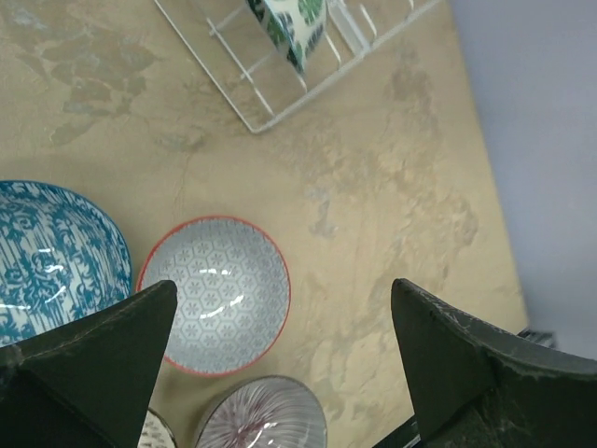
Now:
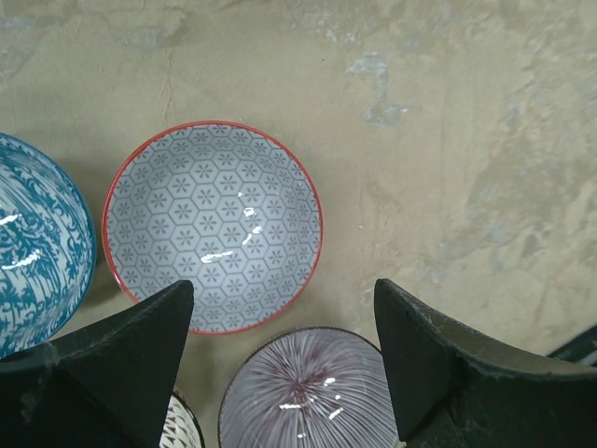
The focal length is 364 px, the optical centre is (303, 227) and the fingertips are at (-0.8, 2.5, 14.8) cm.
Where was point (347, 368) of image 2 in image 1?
[282, 417]
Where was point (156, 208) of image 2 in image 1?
[163, 270]
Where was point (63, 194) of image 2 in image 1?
[91, 247]
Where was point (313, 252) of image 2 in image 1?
[281, 319]
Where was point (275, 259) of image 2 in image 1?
[244, 323]
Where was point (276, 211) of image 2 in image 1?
[249, 286]
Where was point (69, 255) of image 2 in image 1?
[76, 299]
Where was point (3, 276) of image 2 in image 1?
[5, 311]
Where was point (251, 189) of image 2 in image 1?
[232, 266]
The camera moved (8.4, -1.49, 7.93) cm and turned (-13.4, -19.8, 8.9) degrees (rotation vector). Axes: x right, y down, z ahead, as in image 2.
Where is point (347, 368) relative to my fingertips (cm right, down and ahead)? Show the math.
Same point in image 1: (282, 417)
Lens distortion: small
Corrected for the turn = (282, 417) rotated by (13.4, 19.8, -8.9) degrees = (430, 317)
Parallax in x = 430 - 347 = 83 px
Pixels from centre = 430 - 303 = 127 px
Depth = (focal length * move right - pixels from centre * move ahead) / parallax = (364 * 8.4 - 127 * 7.93) / 83 = (3057.6 - 1007.11) / 83 = 2050.49 / 83 = 24.7 cm
Right of the camera = (x - centre x) * depth / focal length = (347 - 303) * 24.7 / 364 = 3.0 cm
Down from the camera = (y - centre y) * depth / focal length = (368 - 227) * 24.7 / 364 = 9.6 cm
Offset = (right, down, depth) - fingertips = (3.0, 9.6, 24.7) - (-0.8, 2.5, 14.8) = (3.8, 7.1, 9.9) cm
Between the fingers? no
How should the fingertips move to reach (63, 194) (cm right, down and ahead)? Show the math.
Same point in image 1: (91, 247)
Lens distortion: small
Corrected for the turn = (91, 247) rotated by (13.4, 19.8, -8.9) degrees = (234, 183)
Parallax in x = 234 - 63 = 171 px
Pixels from centre = 234 - 303 = -69 px
Depth = (focal length * move right - pixels from centre * move ahead) / parallax = (364 * 8.4 - (-69) * 7.93) / 171 = (3057.6 - (-547.17)) / 171 = 3604.77 / 171 = 21.1 cm
Right of the camera ≈ -14.1 cm
Down from the camera ≈ -1.9 cm
Offset = (right, down, depth) - fingertips = (-14.1, -1.9, 21.1) - (-0.8, 2.5, 14.8) = (-13.3, -4.4, 6.3) cm
Between the fingers? no
